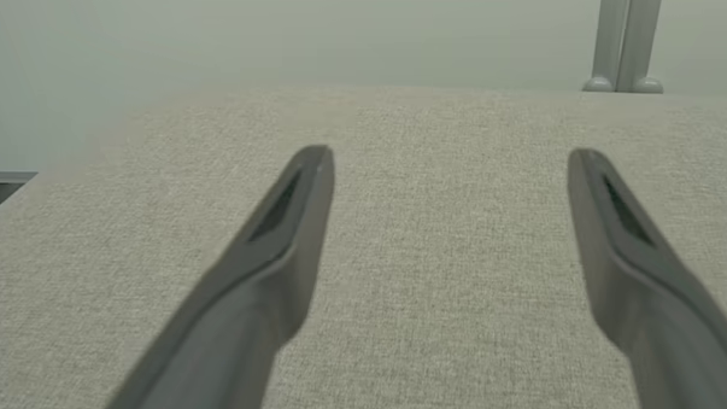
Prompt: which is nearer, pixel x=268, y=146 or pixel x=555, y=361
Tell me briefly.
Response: Going with pixel x=555, y=361.

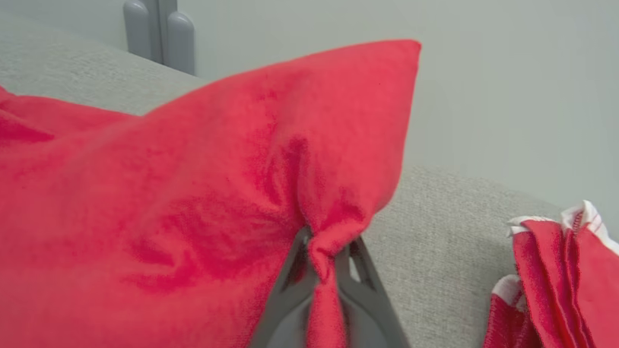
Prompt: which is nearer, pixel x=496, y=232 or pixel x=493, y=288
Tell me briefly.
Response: Going with pixel x=493, y=288.

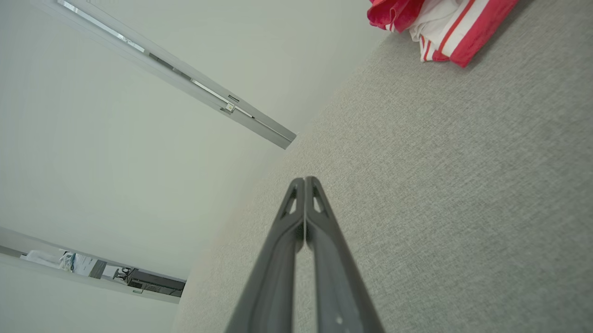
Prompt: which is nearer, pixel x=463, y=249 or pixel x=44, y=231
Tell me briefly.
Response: Going with pixel x=463, y=249.

